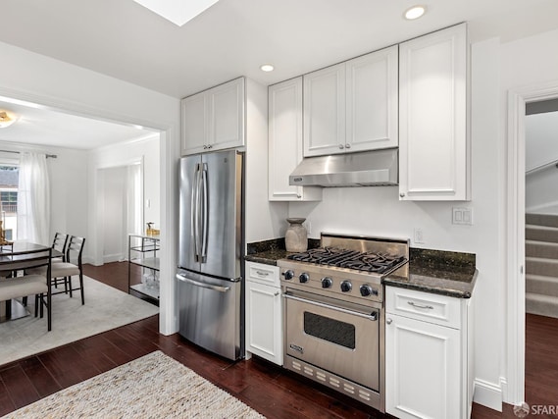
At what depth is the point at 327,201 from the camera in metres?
2.89

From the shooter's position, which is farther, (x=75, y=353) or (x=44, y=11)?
(x=75, y=353)

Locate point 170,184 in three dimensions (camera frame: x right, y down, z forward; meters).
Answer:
(-1.16, -0.26, 3.13)

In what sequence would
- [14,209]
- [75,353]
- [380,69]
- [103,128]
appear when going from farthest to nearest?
[14,209]
[103,128]
[75,353]
[380,69]

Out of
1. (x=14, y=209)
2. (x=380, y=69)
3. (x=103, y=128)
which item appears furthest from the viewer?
(x=14, y=209)

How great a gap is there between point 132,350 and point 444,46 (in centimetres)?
352

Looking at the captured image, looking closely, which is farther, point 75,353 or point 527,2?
point 75,353

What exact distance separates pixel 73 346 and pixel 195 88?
2.79 meters

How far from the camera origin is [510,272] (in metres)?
2.10

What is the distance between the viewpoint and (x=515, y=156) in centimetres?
207

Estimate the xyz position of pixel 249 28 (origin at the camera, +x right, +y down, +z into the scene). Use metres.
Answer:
(-0.19, -1.18, 1.94)

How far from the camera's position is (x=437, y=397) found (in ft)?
5.70

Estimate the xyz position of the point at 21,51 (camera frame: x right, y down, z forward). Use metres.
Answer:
(-1.91, -1.17, 2.11)

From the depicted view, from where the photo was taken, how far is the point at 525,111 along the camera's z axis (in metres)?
2.13

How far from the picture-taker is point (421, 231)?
2.40 m

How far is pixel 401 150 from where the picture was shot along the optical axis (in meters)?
2.16

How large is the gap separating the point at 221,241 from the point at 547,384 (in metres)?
2.75

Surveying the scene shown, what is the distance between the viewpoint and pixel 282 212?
3.09 m

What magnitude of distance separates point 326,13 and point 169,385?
9.15ft

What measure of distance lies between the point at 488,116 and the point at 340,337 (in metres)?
1.83

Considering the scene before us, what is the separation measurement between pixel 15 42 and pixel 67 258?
3287mm

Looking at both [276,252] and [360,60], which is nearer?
[360,60]

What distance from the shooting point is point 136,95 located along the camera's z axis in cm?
284
